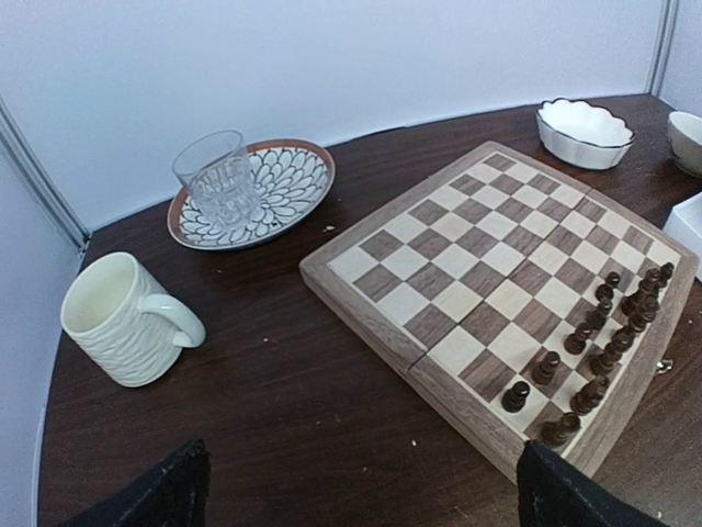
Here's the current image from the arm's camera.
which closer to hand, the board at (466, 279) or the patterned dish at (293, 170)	the board
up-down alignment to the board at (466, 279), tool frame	3.8 cm down
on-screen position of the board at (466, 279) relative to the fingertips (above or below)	above
